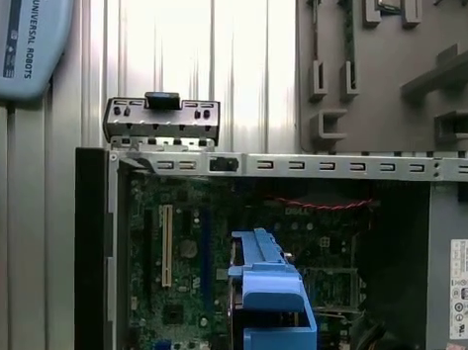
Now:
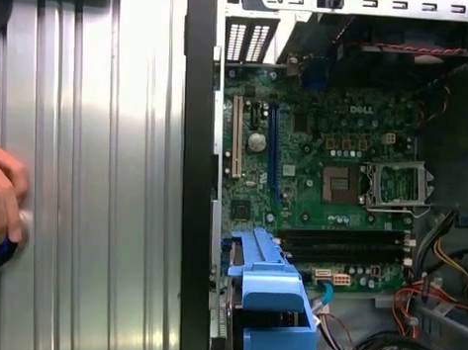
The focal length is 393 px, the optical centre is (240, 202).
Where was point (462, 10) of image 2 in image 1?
[362, 167]
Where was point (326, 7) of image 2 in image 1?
[219, 170]
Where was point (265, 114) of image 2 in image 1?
[196, 221]
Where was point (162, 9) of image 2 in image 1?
[95, 111]
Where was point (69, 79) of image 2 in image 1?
[3, 184]
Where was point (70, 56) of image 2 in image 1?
[3, 161]
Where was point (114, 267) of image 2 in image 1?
out of view
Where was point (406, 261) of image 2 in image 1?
out of view
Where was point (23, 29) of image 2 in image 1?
out of view
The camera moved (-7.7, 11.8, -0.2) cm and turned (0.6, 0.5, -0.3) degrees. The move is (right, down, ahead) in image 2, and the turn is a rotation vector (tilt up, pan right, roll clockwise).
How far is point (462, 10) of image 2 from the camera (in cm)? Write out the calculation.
In image 1: (362, 167)
Lens distortion: small
Without the rotation = (362, 167) rotated by (-0.6, -0.5, 0.3) degrees = (358, 172)
Disparity in y = 172 − 10 = 162 px
Pixels from centre = 172 − 202 = -30 px
Depth = (focal length × move down − pixels from centre × move ahead) / disparity = (393 × 11.8 − (-30) × (-0.2)) / 162 = (4637.4 − 6) / 162 = 4631.4 / 162 = 28.6 cm
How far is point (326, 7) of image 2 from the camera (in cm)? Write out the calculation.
In image 1: (219, 170)
Lens distortion: small
Without the rotation = (219, 170) rotated by (-0.6, -0.5, 0.3) degrees = (216, 174)
Disparity in y = 174 − 7 = 167 px
Pixels from centre = 174 − 202 = -28 px
Depth = (focal length × move down − pixels from centre × move ahead) / disparity = (393 × 11.8 − (-28) × (-0.2)) / 167 = (4637.4 − 5.6) / 167 = 4631.8 / 167 = 27.7 cm
